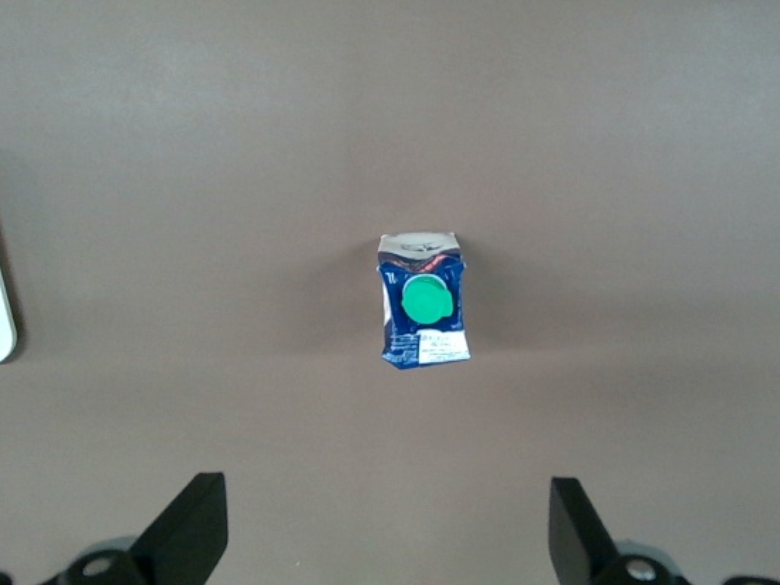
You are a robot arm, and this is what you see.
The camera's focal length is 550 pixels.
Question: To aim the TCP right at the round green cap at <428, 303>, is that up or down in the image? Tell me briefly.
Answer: Go up.

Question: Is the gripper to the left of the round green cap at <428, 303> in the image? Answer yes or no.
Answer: Yes.

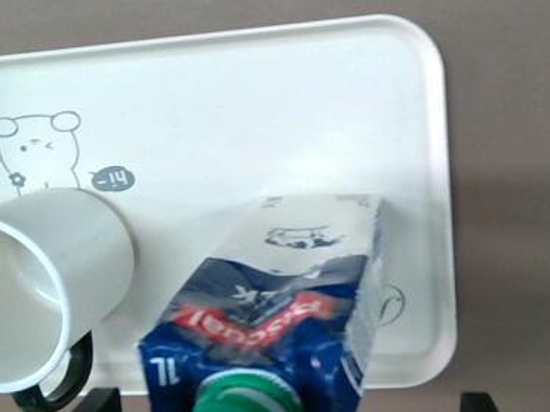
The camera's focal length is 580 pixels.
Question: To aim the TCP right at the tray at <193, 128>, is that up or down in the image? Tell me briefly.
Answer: Go up.

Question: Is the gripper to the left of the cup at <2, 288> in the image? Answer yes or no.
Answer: No.

